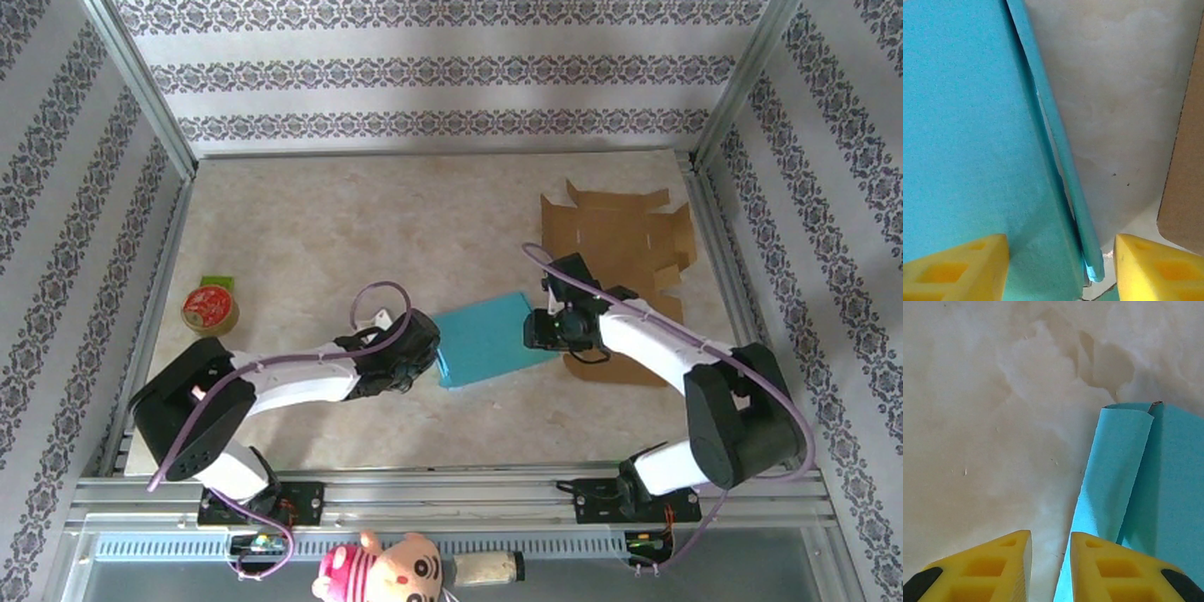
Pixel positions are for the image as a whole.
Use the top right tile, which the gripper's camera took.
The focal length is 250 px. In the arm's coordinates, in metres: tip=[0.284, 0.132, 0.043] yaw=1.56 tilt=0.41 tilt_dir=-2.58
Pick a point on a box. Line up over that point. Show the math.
Box: pixel (940, 125)
Where the gripper would land: (1066, 233)
Gap right in the image ≈ -0.059 m
Gap up in the image ≈ 0.045 m
Image right, in the arm's axes = (cos(yaw), sin(yaw)) = (cos(1.56), sin(1.56)) = (0.011, 1.000)
Image up, in the arm's axes = (-sin(yaw), cos(yaw)) = (-1.000, 0.011)
Move = gap right × image right + gap up × image up = -0.059 × (0.011, 1.000) + 0.045 × (-1.000, 0.011) = (-0.046, -0.059) m
Target = tip + move = (0.284, 0.132) + (-0.046, -0.059) = (0.238, 0.073) m
Length of the move = √((-0.046)² + (-0.059)²) = 0.075 m
Lined up before moving (within 0.02 m)? 0.075 ≥ 0.02, so no
